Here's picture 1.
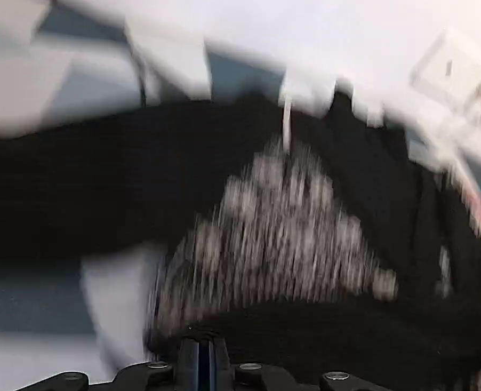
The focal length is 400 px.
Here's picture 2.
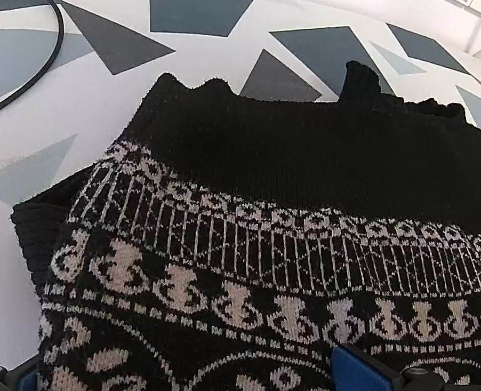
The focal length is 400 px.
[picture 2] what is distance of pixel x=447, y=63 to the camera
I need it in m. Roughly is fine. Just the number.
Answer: 0.40
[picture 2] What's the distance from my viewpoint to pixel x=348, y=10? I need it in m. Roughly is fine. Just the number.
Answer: 0.41
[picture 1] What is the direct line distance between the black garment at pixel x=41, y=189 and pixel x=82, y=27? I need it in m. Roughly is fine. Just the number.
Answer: 0.17
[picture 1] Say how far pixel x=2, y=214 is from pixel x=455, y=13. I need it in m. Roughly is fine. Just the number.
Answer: 0.53
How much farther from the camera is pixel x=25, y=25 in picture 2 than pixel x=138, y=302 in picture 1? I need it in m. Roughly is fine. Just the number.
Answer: 0.08
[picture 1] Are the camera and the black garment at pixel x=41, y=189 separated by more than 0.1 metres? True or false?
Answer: true
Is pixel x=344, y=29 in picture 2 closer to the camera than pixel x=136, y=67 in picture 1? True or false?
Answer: false
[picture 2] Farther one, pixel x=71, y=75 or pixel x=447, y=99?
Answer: pixel x=447, y=99
